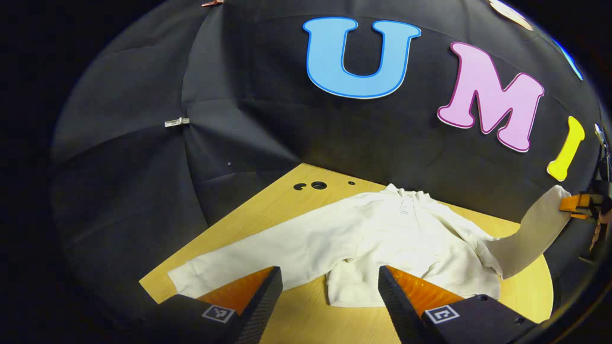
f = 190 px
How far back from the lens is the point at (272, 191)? Around 24.2 inches.
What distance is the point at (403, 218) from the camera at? 19.7 inches.
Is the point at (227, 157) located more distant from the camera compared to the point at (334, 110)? yep
